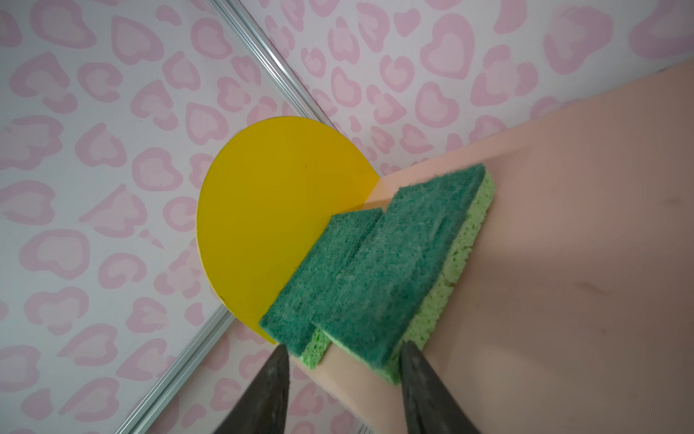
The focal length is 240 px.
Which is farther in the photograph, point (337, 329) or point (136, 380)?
point (136, 380)

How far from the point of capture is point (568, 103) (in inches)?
11.45

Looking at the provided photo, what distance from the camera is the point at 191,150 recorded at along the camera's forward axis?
1.464ft

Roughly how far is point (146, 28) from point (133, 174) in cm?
24.0

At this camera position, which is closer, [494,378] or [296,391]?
[494,378]

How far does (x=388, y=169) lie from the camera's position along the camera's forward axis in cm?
55.8

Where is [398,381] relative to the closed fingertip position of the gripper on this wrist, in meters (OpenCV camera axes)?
(0.024, 0.016, 0.011)

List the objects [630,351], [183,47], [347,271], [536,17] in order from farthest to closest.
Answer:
[183,47], [536,17], [347,271], [630,351]

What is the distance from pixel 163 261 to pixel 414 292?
0.46 meters

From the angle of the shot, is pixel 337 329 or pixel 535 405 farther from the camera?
pixel 337 329

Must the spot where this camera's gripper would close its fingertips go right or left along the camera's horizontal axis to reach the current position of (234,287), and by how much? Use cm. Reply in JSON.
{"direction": "left", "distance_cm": 8.5}

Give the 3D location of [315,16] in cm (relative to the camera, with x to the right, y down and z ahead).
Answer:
(-4.9, -31.4, 40.5)

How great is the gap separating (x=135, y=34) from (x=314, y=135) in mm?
420

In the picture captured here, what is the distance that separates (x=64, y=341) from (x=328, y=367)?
0.46 meters

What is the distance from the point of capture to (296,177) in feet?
0.76

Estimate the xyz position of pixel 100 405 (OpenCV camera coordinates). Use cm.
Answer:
(-37.3, 26.7, 37.0)

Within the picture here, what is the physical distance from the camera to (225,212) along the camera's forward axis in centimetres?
19.2

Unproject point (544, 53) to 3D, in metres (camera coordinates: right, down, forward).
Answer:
(0.224, -0.173, 0.273)

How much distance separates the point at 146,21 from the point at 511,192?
602mm

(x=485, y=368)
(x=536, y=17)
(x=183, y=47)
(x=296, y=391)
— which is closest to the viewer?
(x=485, y=368)

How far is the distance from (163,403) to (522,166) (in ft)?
1.76

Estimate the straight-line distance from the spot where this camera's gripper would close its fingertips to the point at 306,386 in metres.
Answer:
0.54

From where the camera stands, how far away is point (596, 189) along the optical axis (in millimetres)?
105

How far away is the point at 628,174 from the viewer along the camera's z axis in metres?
0.10

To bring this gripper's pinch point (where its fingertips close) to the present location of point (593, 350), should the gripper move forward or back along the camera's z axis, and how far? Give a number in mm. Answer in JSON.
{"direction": "back", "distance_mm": 22}

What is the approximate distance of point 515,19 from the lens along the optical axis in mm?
268

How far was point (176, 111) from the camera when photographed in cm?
43.7
